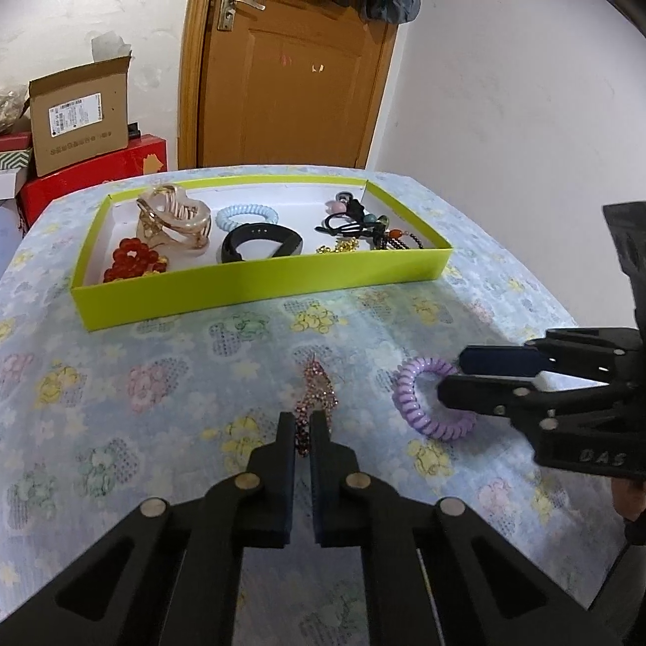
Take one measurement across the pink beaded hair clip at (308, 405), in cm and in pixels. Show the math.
Actual size ≈ 1.7 cm
Edge pixels: (296, 403), (331, 411)
Size in pixels = √((331 − 296)² + (411 − 403)²) = 36 px
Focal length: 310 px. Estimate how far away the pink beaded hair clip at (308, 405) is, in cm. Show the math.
Depth = focal length × actual size / size in pixels = 310 × 1.7 / 36 = 14.6 cm
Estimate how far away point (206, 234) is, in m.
0.212
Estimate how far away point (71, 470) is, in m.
0.103
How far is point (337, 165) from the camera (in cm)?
121.5
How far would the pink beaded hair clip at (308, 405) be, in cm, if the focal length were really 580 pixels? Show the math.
Depth = focal length × actual size / size in pixels = 580 × 1.7 / 36 = 27.4 cm
